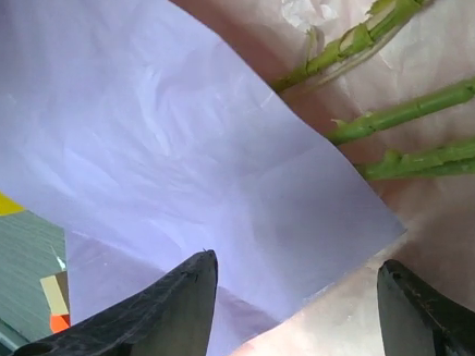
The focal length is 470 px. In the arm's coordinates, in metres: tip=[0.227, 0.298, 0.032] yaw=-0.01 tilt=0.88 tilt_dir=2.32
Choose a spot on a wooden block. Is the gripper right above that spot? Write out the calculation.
Wooden block: at (56, 281)
Going straight down, the gripper lands at: (313, 261)
Offset right in the picture ≈ -0.175 m
Offset up in the picture ≈ -0.054 m
Picture right, in the arm's axes = (cos(yaw), sin(yaw)) = (cos(-0.01), sin(-0.01)) = (1.000, -0.010)
Picture up, in the arm's axes = (-sin(yaw), cos(yaw)) = (0.010, 1.000)
Move = offset right × picture right + offset up × picture up = -0.175 × (1.000, -0.010) + (-0.054) × (0.010, 1.000) = (-0.176, -0.052) m
New position = tip + move = (0.227, 0.298) + (-0.176, -0.052) = (0.051, 0.246) m
Distance to move = √((-0.176)² + (-0.052)²) = 0.184 m
Lined up (within 0.02 m)? 0.184 ≥ 0.02, so no
